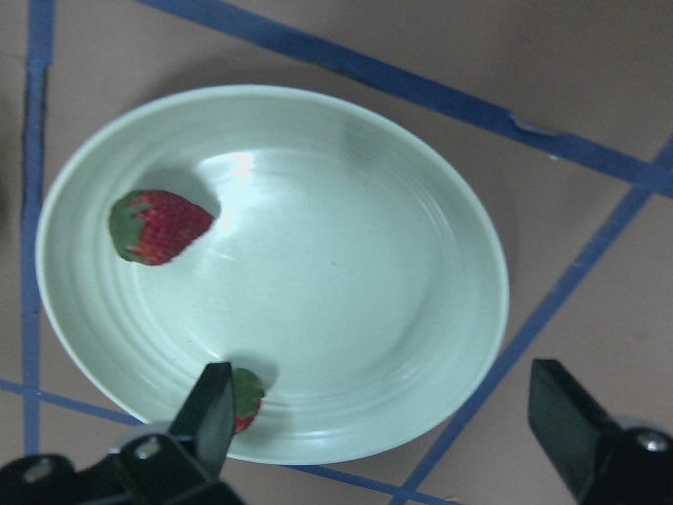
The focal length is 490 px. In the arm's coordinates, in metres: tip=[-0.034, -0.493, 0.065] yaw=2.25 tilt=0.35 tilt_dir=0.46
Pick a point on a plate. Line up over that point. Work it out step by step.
Plate: at (344, 278)
Spot straight below the gripper: (385, 262)
Offset right in the image ≈ -0.018 m
Offset up in the image ≈ -0.010 m
Image right, in the arm's axes = (cos(yaw), sin(yaw)) = (cos(2.25), sin(2.25)) = (-0.628, 0.778)
Image up, in the arm's axes = (-sin(yaw), cos(yaw)) = (-0.778, -0.628)
Move = offset right × image right + offset up × image up = -0.018 × (-0.628, 0.778) + (-0.010) × (-0.778, -0.628) = (0.019, -0.008) m
Target = tip + move = (-0.034, -0.493) + (0.019, -0.008) = (-0.015, -0.501) m
Length of the move = √(0.019² + (-0.008)²) = 0.021 m
Lined up to begin with (within 0.02 m)? 0.021 ≥ 0.02, so no
